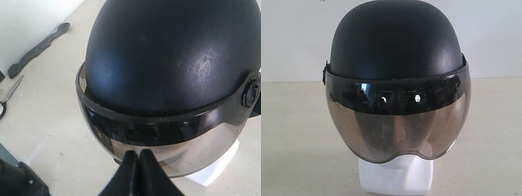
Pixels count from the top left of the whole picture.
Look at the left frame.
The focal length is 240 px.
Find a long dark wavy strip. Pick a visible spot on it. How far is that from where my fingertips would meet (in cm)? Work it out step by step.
Where the fingertips would meet: pixel (137, 167), depth: about 12.0 cm
Long dark wavy strip: pixel (37, 44), depth: about 94.4 cm
Forward = object depth - fingertip depth = 94.4 - 12.0 = 82.4 cm
Right of the fingertips: about -39.4 cm
Down from the fingertips: about -26.0 cm
Total distance = sqrt(forward^2 + right^2 + down^2) = sqrt(82.4^2 + (-39.4)^2 + (-26.0)^2) = 95.0 cm
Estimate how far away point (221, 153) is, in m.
0.278
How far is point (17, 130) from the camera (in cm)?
72.8
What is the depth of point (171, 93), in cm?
21.9
